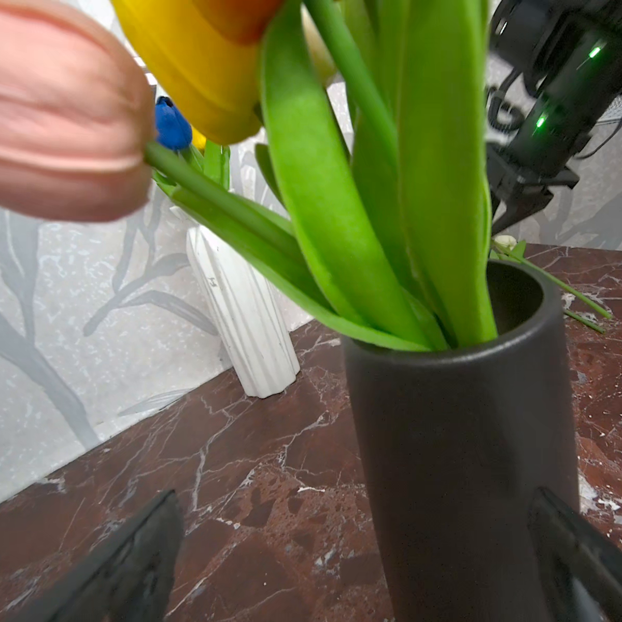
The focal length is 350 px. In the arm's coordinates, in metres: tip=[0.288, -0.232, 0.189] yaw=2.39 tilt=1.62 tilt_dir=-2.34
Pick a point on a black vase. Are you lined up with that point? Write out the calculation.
Black vase: pixel (463, 432)
Going straight down, the gripper lands: below the picture
Gap right in the picture ≈ 0.033 m
Gap up in the picture ≈ 0.006 m
Picture right, in the arm's axes = (cos(yaw), sin(yaw)) = (cos(2.39), sin(2.39)) = (-0.731, 0.683)
Picture up, in the arm's axes = (-sin(yaw), cos(yaw)) = (-0.683, -0.731)
Move = gap right × picture right + gap up × picture up = 0.033 × (-0.731, 0.683) + 0.006 × (-0.683, -0.731) = (-0.028, 0.018) m
Goal = tip + move = (0.288, -0.232) + (-0.028, 0.018) = (0.260, -0.214) m
Distance to move = √((-0.028)² + 0.018²) = 0.033 m
Lined up (within 0.02 m)? 0.033 ≥ 0.02, so no
